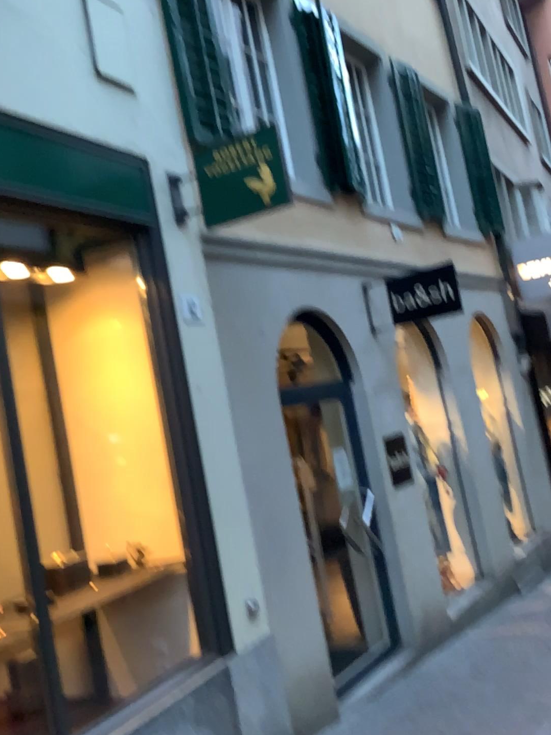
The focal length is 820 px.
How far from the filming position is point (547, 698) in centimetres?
446

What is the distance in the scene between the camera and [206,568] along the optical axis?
4.36m

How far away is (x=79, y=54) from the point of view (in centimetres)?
412

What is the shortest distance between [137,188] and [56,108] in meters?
0.64

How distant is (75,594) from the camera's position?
3.99 metres

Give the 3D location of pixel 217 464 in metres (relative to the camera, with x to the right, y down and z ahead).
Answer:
(-0.32, 0.53, 4.57)

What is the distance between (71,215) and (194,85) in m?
1.25

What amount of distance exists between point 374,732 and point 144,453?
78.5 inches

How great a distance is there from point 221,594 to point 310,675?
3.07 feet

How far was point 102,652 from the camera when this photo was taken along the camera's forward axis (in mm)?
4533

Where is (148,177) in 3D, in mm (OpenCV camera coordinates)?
(-692, -1039, 4454)

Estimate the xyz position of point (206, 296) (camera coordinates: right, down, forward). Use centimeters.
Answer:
(-40, -42, 479)

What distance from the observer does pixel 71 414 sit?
463cm

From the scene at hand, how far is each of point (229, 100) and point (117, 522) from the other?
2.45 meters

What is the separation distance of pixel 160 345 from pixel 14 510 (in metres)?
1.33

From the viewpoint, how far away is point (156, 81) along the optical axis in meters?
4.67

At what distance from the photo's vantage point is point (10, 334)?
15.5 ft

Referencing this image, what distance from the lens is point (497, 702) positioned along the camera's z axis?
15.1 ft
